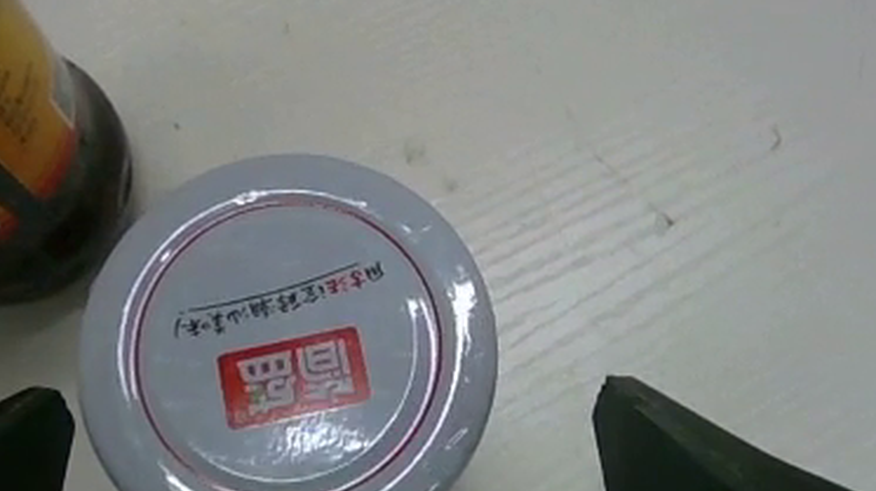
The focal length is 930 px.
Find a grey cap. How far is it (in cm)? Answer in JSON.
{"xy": [292, 337], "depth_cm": 13.4}
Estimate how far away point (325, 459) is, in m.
0.129
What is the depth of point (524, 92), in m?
0.247
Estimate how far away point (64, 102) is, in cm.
19.7
